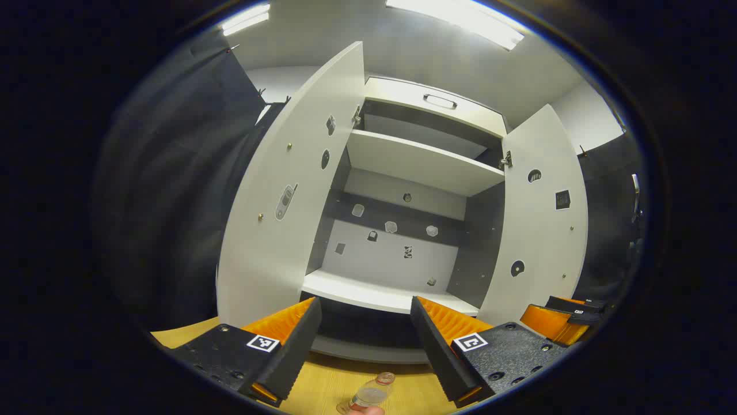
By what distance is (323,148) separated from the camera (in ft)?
0.95

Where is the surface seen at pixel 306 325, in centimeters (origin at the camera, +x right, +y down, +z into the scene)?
(-4.2, 9.0, 9.8)

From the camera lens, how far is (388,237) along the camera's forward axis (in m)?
0.66

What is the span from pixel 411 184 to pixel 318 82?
56.0 centimetres

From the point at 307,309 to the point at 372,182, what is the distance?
609 millimetres

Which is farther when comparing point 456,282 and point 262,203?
point 456,282

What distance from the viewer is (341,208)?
0.67 metres

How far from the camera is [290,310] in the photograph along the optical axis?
0.11 meters

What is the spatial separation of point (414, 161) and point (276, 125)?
0.44 metres

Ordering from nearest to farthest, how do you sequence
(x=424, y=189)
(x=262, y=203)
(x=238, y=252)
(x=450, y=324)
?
(x=450, y=324), (x=238, y=252), (x=262, y=203), (x=424, y=189)

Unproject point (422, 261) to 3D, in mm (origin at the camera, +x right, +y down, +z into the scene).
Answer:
(205, 217, 645)

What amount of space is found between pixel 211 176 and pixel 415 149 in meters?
0.83

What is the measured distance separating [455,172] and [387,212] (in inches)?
11.47

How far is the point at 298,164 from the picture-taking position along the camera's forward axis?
22.2 centimetres

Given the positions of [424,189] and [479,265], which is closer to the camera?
[479,265]

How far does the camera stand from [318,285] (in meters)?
0.41

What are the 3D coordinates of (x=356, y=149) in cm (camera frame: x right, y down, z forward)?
(-3.5, -21.1, 53.6)

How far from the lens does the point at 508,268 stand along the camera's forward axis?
1.042 ft

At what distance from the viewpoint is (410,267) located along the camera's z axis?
25.30 inches

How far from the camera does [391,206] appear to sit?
0.68 m

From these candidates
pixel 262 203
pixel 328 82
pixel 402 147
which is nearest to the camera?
pixel 262 203

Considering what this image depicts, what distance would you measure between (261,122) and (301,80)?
1.15 m

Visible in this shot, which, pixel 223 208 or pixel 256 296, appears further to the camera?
pixel 223 208
